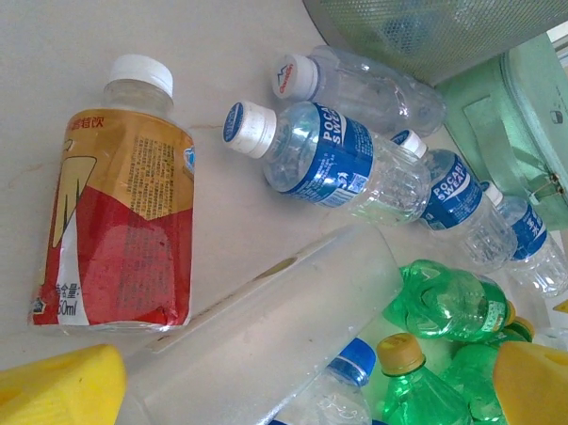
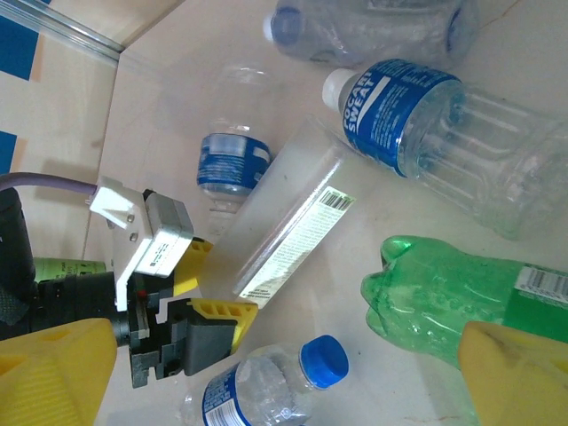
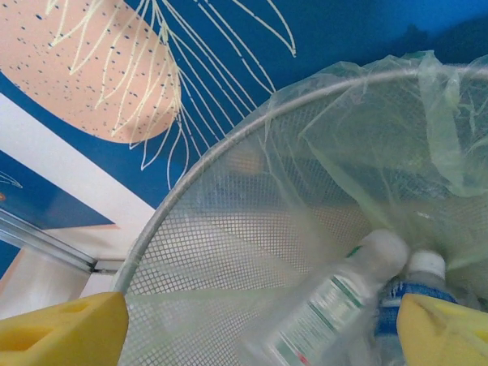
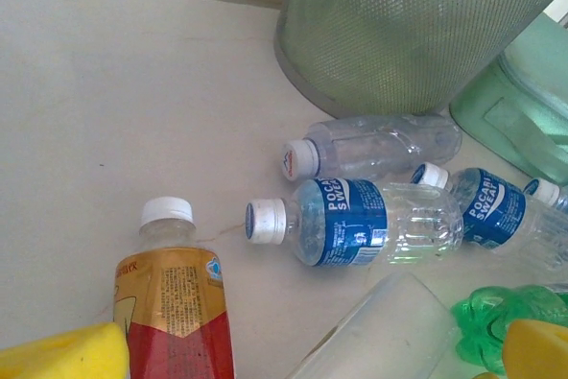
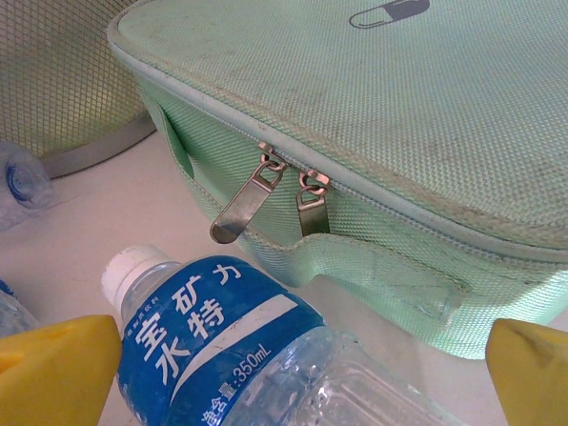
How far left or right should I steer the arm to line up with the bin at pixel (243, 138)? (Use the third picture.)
left 0.5 in

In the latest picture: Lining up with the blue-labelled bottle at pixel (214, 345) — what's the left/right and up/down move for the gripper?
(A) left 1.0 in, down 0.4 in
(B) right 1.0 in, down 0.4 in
(A)

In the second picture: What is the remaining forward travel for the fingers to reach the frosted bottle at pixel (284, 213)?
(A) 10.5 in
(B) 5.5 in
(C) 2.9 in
(B)

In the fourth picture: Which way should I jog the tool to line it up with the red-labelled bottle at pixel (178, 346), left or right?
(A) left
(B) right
(A)

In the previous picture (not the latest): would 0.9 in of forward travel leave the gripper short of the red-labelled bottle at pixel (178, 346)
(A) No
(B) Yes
(B)

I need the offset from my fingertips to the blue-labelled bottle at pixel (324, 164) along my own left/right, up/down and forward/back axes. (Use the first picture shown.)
right 0.4 in, up 0.3 in, forward 5.8 in

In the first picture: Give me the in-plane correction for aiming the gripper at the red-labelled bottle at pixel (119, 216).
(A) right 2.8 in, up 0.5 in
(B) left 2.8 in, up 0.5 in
(B)

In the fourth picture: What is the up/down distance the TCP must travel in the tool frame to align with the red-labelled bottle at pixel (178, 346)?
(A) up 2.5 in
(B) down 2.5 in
(B)

